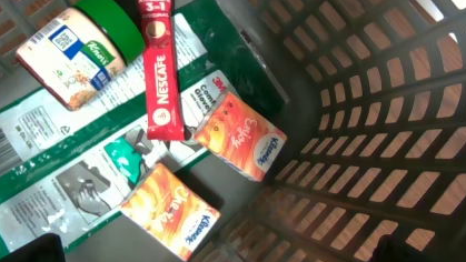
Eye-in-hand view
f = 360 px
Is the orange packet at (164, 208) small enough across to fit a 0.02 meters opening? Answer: no
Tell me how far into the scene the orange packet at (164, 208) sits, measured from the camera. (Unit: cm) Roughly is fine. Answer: 30 centimeters
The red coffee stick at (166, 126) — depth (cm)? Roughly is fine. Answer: 33 centimeters
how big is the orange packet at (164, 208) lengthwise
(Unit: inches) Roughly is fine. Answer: 3 inches
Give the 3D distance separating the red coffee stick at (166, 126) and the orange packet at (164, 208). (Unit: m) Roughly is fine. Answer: 0.07 meters
